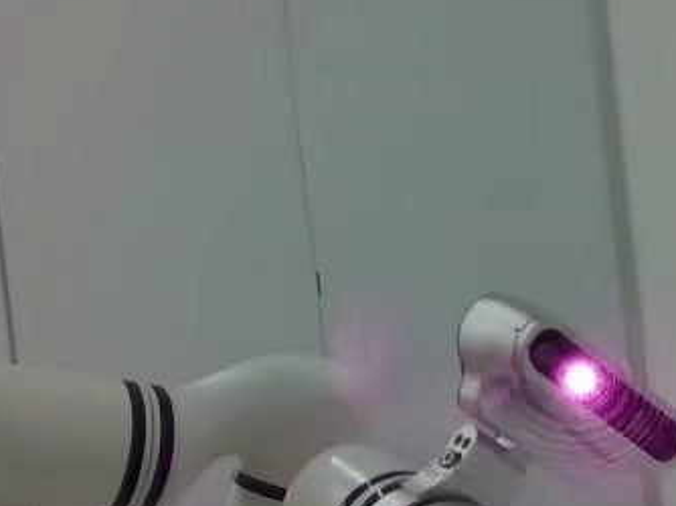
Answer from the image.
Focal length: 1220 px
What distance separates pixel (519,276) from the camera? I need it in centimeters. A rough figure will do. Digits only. 133
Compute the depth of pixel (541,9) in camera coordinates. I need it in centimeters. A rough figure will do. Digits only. 136
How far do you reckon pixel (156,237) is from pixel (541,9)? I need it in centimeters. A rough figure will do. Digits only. 49
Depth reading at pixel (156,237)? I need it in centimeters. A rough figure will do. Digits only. 137
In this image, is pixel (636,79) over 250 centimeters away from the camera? Nope
